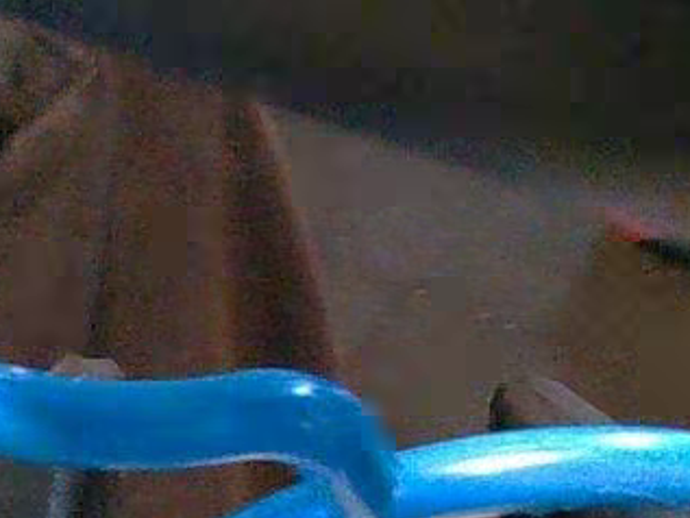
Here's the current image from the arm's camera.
the spot at 675,458 further than 2 in from cam
Write 1 for yes and 0 for no. 1
What's the camera depth reading for the spot at 612,445? Answer in inches. 3.1
What is the depth value of the spot at 525,495? Answer in inches. 2.9
what is distance between the spot at 656,495 and the spot at 612,445
Answer in inches. 0.2
Report the depth value at the spot at 545,14. Answer in inches. 3.6
